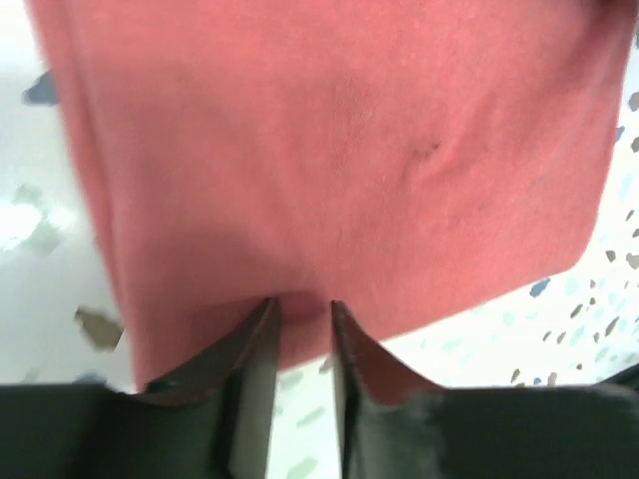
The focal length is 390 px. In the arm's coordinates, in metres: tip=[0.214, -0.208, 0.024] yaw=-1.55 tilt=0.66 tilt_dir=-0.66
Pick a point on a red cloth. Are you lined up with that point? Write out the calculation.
Red cloth: at (397, 159)
Spot straight below the gripper: (298, 300)
Offset right in the picture ~ 0.039 m
Offset up in the picture ~ 0.053 m
Picture right, in the arm's axes = (cos(yaw), sin(yaw)) = (cos(-1.55), sin(-1.55)) = (0.021, -1.000)
Picture up, in the arm's axes = (-sin(yaw), cos(yaw)) = (1.000, 0.021)
Move = offset right * picture right + offset up * picture up = 0.039 * (0.021, -1.000) + 0.053 * (1.000, 0.021) = (0.054, -0.038) m
Goal = tip + move = (0.214, -0.208) + (0.054, -0.038) = (0.268, -0.246) m
Distance to move = sqrt(0.054**2 + (-0.038)**2) = 0.066 m
Lined up (within 0.02 m)? 0.066 >= 0.02, so no
